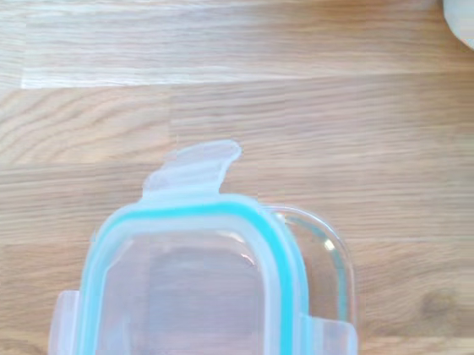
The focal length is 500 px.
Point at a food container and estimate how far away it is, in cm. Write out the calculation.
Position in the image: (206, 281)
Edges: (87, 258), (348, 258)
Size in pixels = 348 - 87 = 261 px
Physical size ≈ 15.3 cm
Distance from the camera = focal length · physical size / size in pixels = 500 · 15.3 / 261 = 29.3 cm
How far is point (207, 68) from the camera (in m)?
0.322
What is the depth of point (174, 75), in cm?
32.3
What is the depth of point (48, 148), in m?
0.323
